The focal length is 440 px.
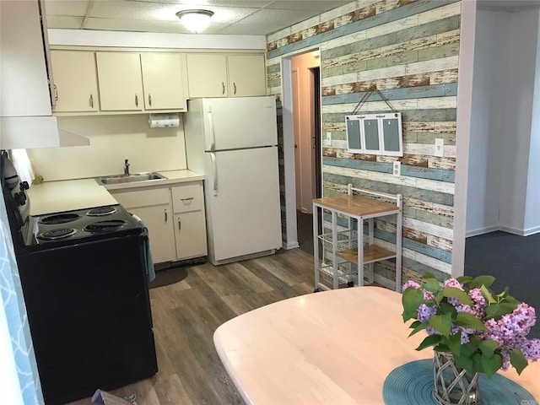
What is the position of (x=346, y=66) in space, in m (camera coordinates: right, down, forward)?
(0.62, -1.10, 3.51)

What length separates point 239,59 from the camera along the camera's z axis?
4.51 meters

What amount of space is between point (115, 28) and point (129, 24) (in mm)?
207

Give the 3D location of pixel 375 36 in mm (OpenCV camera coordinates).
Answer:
(771, -1217, 3195)

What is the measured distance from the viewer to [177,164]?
15.5ft

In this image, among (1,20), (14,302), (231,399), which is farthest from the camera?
(231,399)

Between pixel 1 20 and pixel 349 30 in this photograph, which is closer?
pixel 1 20

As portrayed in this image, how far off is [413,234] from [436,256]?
0.24 meters

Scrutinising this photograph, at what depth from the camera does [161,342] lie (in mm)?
2939

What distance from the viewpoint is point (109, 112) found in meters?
4.07

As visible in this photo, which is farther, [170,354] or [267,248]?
[267,248]

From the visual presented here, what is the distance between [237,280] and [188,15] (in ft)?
7.36

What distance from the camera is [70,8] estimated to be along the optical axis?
3133 mm

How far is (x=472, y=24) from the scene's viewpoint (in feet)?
8.39

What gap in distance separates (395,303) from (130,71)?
3429 millimetres

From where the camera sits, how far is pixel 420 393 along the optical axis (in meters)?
1.09

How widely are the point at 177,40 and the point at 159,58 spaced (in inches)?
10.3

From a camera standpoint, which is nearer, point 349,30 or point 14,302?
point 14,302

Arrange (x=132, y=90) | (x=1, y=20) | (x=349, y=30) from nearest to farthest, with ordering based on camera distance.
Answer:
(x=1, y=20)
(x=349, y=30)
(x=132, y=90)

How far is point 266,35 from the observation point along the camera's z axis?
14.9ft

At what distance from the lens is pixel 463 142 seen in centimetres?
269

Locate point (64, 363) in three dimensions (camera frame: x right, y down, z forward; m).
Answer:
(-1.09, 0.85, 2.31)

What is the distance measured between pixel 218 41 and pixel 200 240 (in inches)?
79.1
